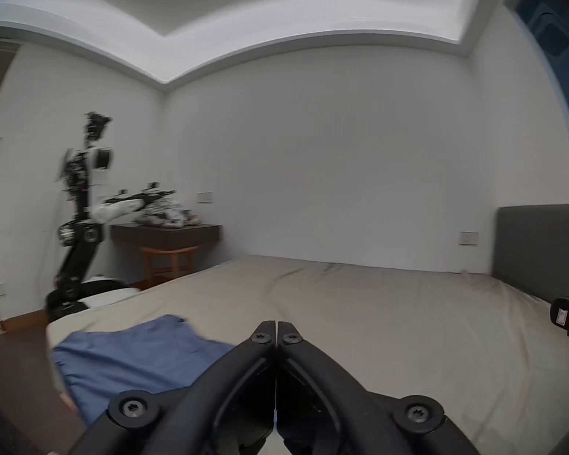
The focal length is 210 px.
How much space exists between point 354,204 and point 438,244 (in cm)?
69.3

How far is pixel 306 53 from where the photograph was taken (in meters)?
1.41

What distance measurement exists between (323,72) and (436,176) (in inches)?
47.07

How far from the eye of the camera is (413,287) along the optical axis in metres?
0.95

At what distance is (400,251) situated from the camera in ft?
4.34

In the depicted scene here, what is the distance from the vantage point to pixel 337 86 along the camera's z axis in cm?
136.8

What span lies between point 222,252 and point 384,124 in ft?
5.49

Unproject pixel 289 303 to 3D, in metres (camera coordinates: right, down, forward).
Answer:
(0.020, 0.307, 0.809)

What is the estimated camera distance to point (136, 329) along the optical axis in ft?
1.57

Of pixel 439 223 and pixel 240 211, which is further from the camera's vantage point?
pixel 240 211

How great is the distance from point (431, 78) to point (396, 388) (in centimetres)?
197.5

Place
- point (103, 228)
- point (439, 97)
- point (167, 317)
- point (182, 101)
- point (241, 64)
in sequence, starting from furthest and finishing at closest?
point (182, 101) → point (241, 64) → point (439, 97) → point (103, 228) → point (167, 317)

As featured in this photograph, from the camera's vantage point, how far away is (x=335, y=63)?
134.7 cm

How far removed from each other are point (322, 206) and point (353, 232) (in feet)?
0.96

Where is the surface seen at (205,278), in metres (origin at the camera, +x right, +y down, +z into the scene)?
(-0.420, 0.271, 1.039)

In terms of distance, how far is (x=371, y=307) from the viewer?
0.77 metres

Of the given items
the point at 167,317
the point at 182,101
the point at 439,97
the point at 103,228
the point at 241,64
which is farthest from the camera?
the point at 182,101

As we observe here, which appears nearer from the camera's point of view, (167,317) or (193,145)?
(167,317)

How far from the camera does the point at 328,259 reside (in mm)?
1491

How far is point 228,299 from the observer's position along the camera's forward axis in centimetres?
80.7

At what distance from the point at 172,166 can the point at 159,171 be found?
0.748 ft

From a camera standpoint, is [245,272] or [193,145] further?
[193,145]

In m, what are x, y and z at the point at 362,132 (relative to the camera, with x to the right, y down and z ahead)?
(0.569, -0.688, 1.349)
